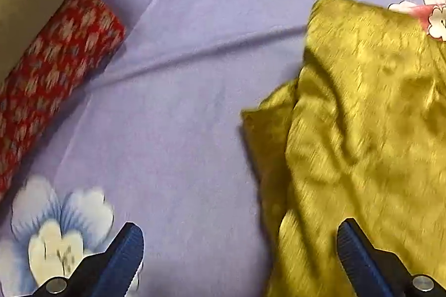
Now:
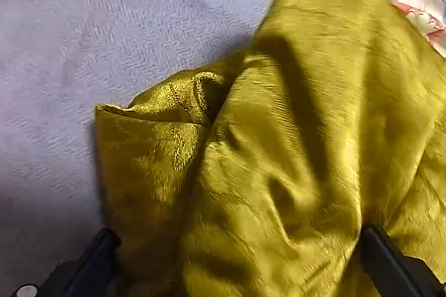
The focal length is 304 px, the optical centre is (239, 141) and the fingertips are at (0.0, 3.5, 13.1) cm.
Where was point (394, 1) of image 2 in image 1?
[420, 5]
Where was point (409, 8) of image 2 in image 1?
[432, 6]
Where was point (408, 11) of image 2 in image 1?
[431, 8]
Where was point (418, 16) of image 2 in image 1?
[442, 9]
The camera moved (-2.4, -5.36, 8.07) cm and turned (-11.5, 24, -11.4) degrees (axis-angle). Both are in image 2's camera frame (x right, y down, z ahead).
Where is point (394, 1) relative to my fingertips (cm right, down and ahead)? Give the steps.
In image 1: (420, 5)
Lens distortion: too large to triangulate
Depth ≈ 22.2 cm
Right of the camera ≈ 13.7 cm
Down from the camera ≈ -12.3 cm
Offset = (right, down, depth) − fingertips = (13.7, -12.3, 22.2) − (0.0, 3.5, 13.1) = (13.7, -15.8, 9.1) cm
If I closed now, would that point be between the fingertips? no
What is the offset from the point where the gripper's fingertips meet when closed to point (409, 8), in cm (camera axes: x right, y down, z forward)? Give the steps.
In image 1: (432, 6)
Lens distortion: too large to triangulate
Depth ≈ 22.1 cm
Right of the camera ≈ 15.1 cm
Down from the camera ≈ -11.8 cm
Offset = (right, down, depth) − fingertips = (15.1, -11.8, 22.1) − (0.0, 3.5, 13.1) = (15.1, -15.3, 9.0) cm
If I closed now, would that point be between the fingertips? no
